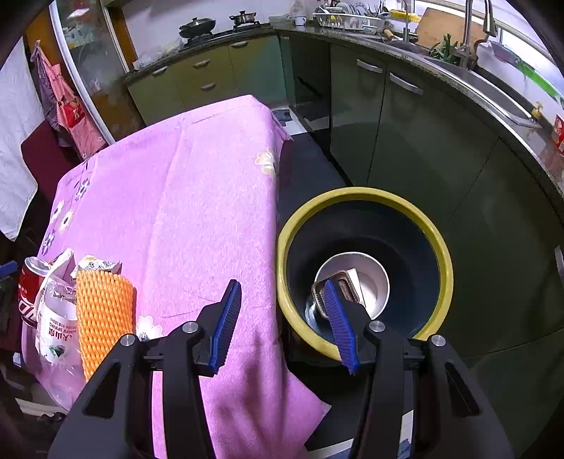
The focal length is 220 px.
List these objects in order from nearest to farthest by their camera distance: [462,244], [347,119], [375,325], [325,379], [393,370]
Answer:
[393,370]
[375,325]
[462,244]
[325,379]
[347,119]

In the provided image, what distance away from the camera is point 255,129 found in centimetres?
32.0

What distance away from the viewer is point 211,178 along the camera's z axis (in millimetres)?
274

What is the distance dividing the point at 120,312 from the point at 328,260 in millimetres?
324

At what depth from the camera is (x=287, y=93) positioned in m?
1.61

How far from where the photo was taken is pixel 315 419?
17.6cm

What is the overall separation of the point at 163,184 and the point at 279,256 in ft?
0.66

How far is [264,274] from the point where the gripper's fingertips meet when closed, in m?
0.07

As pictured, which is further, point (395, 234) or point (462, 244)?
point (462, 244)

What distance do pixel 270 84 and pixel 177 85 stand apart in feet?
2.55

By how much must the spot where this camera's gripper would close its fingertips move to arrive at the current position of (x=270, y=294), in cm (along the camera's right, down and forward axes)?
(-1.0, 1.8, 5.8)

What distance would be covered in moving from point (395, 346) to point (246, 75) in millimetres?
1897

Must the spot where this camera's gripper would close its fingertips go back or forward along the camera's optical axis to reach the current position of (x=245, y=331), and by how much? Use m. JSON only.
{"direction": "forward", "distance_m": 0.041}

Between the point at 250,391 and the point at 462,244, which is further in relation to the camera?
the point at 462,244

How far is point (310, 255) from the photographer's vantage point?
342 mm

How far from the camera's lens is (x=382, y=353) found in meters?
0.06

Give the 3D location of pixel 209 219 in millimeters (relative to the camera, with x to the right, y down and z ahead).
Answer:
(-80, -15, 238)

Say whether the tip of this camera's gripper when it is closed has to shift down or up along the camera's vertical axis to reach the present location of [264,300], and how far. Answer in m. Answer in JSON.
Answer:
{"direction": "down", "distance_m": 0.022}

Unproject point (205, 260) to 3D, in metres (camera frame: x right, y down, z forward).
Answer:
(-0.076, 0.027, 0.211)

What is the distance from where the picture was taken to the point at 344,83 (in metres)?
0.73

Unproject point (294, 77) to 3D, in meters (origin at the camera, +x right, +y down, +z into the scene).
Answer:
(0.097, -1.126, 1.284)

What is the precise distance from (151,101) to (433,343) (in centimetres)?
202.6

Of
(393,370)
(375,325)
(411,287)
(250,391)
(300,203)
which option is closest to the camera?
(393,370)

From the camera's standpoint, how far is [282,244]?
0.26 m

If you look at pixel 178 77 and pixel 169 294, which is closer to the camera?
pixel 169 294

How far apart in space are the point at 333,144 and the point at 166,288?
116.5cm

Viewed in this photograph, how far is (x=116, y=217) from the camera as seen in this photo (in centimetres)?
26.7
